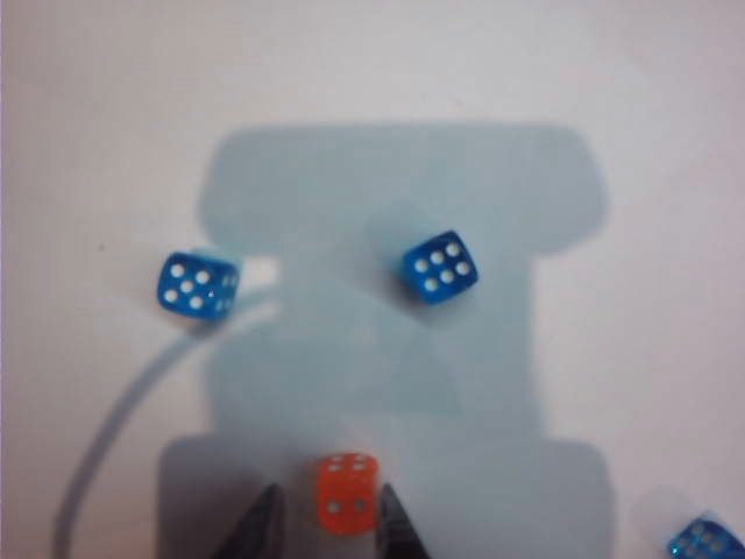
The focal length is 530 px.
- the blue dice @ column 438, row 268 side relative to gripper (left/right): right
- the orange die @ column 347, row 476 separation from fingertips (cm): 0.7
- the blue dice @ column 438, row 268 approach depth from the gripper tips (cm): 2.5
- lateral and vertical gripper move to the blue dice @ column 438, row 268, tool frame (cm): right 2.0, up 3.1
